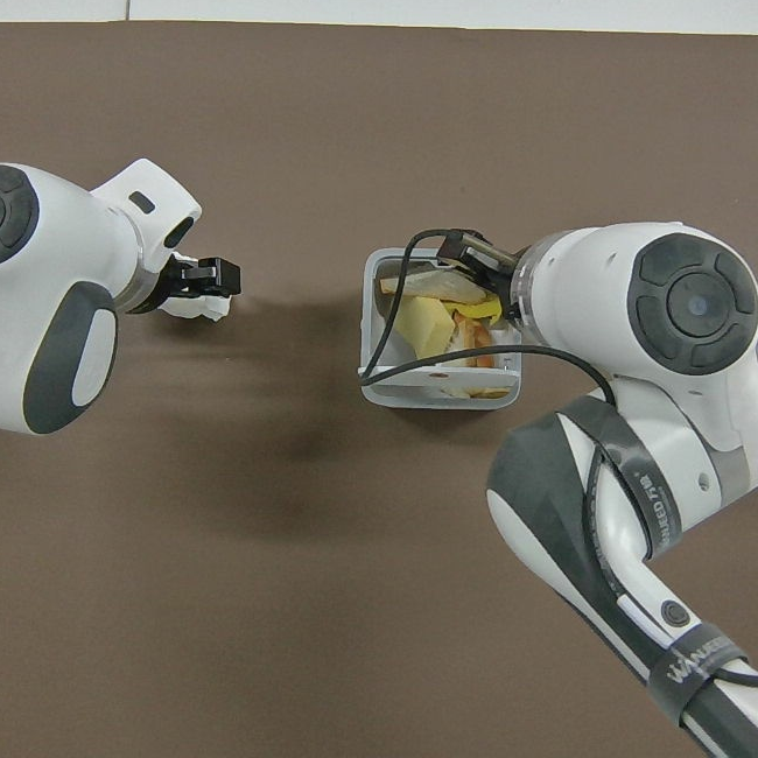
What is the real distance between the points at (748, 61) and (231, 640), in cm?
86.3
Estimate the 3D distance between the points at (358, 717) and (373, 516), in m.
0.204
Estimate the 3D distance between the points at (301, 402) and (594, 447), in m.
0.499
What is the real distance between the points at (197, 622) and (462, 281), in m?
0.451
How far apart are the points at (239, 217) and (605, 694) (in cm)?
64.6
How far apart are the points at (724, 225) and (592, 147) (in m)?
0.173
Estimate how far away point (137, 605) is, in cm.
83.1
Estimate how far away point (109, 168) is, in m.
0.899
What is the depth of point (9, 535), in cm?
83.8
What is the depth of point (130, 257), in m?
0.612
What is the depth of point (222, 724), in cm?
81.9
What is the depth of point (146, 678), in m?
0.824
